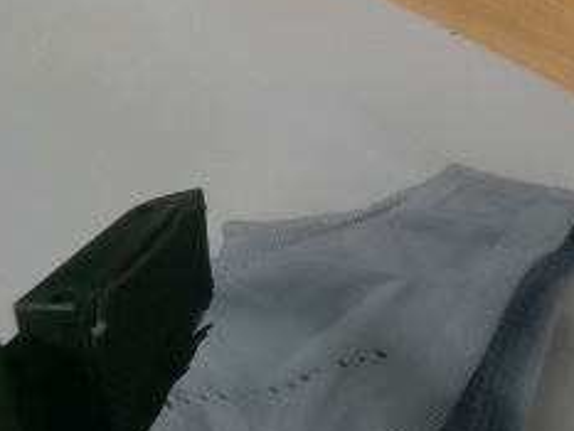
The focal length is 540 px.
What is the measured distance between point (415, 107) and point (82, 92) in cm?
17.6

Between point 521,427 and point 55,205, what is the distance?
21.2cm

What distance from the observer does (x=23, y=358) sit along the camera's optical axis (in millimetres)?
69

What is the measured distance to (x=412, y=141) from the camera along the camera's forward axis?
0.227 m

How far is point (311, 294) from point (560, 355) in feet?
0.274

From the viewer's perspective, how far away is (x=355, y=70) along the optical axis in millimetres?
260

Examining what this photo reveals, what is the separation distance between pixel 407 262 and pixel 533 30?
184mm

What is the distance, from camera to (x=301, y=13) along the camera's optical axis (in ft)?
0.965

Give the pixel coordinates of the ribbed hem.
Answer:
(496,232)

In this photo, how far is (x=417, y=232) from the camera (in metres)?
0.172

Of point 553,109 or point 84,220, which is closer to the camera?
point 553,109

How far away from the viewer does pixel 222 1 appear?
0.317m

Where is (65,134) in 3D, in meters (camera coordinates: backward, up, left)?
(-0.284, 0.041, 0.108)

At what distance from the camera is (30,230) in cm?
25.3

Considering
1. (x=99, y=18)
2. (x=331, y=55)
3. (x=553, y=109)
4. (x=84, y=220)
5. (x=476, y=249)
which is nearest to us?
(x=476, y=249)

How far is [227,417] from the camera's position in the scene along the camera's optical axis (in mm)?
165

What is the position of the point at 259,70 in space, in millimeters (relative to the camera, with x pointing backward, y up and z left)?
(-276, 74, 13)

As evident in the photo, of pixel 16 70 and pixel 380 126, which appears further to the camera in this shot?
pixel 16 70
